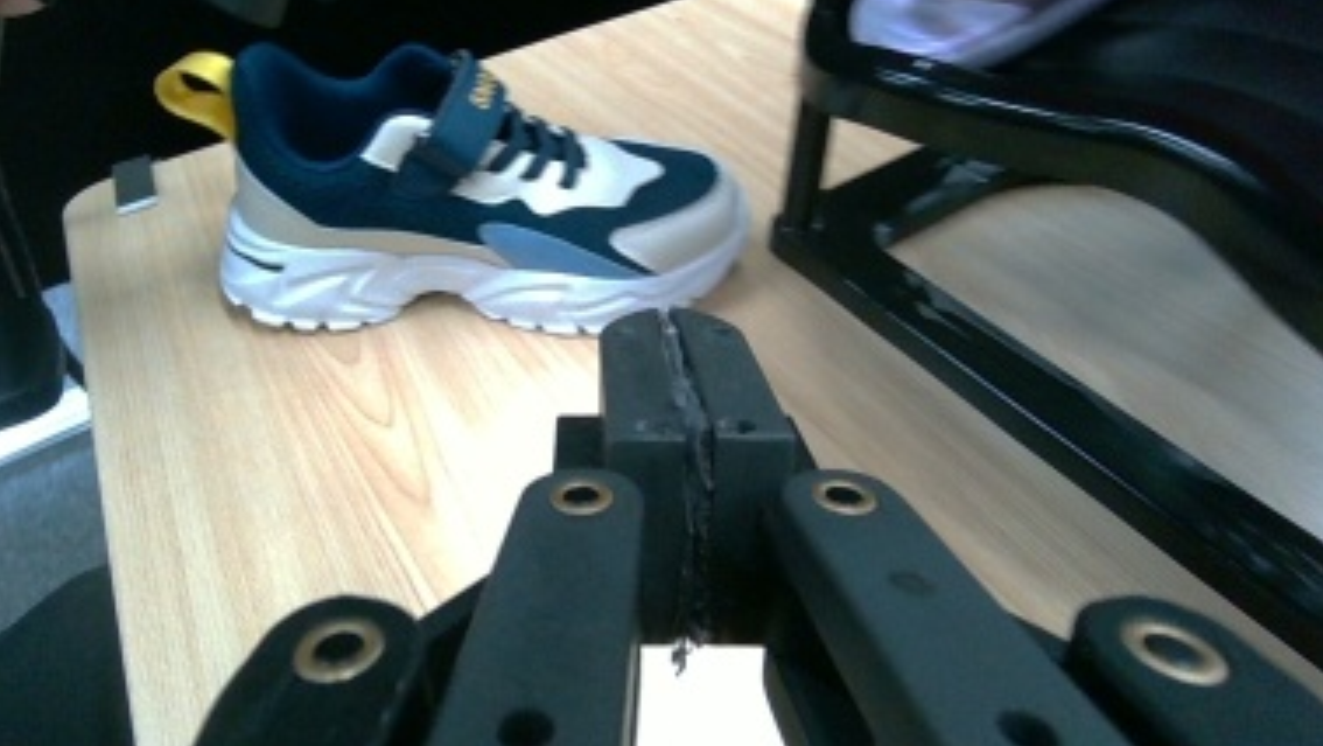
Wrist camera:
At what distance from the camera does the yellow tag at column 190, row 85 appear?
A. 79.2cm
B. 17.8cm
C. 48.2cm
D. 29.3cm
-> D. 29.3cm
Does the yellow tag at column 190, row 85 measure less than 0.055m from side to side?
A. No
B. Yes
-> B. Yes
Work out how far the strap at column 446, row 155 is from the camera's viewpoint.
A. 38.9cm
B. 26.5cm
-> B. 26.5cm
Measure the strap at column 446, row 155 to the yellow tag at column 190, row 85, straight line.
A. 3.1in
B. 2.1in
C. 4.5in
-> C. 4.5in
